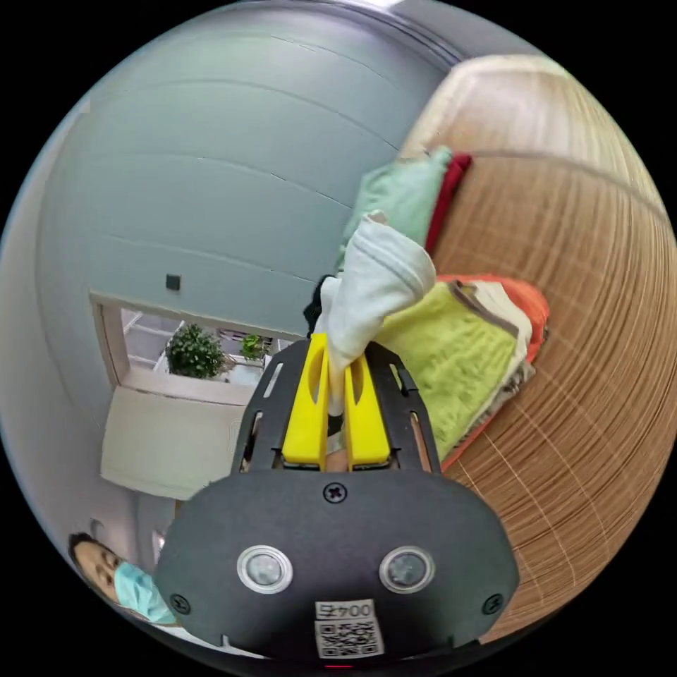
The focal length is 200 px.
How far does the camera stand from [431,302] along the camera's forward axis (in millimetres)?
231

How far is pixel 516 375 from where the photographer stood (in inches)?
6.76

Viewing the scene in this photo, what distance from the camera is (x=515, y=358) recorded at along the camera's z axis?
0.167 metres

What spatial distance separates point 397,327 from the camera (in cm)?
27.0
